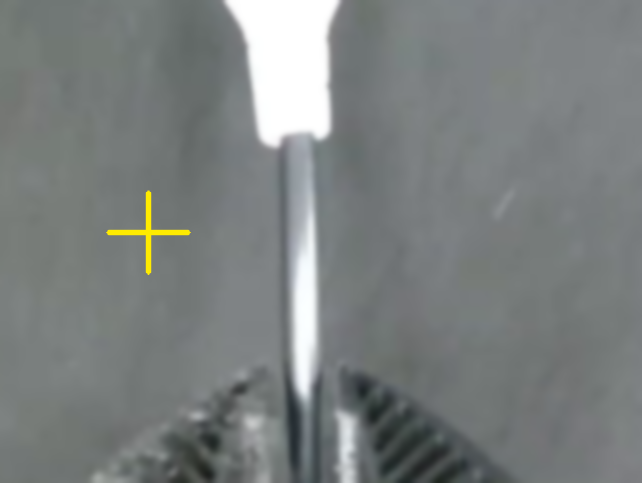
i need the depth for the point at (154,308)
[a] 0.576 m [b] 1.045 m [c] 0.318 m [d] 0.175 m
d
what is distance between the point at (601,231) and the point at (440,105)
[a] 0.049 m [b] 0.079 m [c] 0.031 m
a
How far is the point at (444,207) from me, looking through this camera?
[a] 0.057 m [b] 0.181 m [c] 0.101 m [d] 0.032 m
b
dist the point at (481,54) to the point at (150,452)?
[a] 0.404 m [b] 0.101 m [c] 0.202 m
b
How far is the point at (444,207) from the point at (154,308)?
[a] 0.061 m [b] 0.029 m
a
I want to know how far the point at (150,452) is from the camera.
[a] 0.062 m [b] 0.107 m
b
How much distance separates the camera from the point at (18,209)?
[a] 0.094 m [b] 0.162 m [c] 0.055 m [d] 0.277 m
b
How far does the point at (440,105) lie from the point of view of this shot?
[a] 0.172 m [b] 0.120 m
a
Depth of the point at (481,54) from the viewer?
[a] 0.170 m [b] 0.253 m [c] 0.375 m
a
